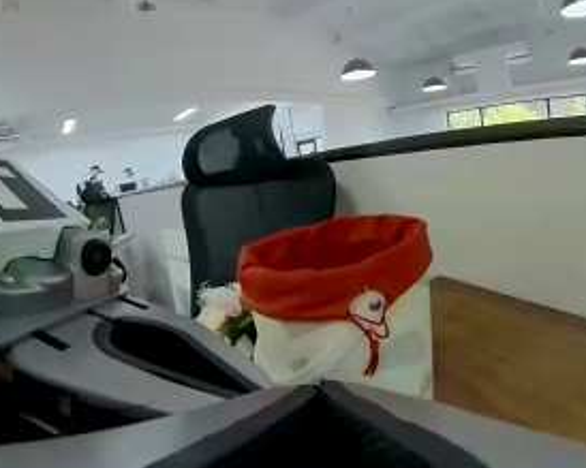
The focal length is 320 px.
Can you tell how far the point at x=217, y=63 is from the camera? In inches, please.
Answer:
Approximately 164.2 inches.
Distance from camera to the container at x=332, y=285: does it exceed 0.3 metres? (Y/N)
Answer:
N.
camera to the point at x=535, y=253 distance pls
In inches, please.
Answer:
Approximately 17.7 inches.
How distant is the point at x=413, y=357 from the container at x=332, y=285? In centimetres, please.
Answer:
Approximately 10.9 centimetres.
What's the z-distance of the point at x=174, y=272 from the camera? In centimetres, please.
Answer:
Approximately 129.2 centimetres.
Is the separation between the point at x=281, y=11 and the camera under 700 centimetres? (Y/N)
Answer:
Y.
